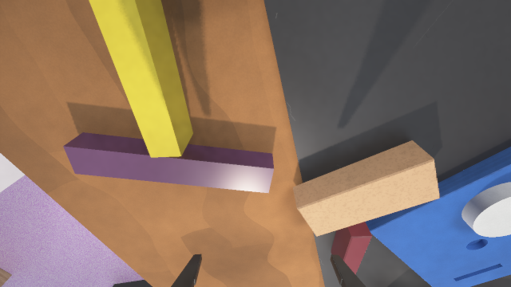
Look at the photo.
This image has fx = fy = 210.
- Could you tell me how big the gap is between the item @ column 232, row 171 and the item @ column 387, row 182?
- 1.9 centimetres.
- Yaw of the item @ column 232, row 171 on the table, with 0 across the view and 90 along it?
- 7 degrees.
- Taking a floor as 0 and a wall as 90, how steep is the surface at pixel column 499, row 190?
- 89 degrees.
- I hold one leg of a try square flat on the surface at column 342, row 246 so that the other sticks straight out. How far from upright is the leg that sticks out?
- 90 degrees.
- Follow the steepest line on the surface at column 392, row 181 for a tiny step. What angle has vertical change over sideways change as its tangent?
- 0 degrees.
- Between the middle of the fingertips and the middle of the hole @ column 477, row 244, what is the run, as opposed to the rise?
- 17.5 centimetres.
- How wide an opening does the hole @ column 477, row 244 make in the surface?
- 1.5 centimetres.
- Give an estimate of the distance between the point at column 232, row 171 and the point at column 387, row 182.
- 8.9 centimetres.
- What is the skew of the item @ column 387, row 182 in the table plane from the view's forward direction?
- 59 degrees.
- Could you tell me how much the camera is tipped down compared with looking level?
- 58 degrees.
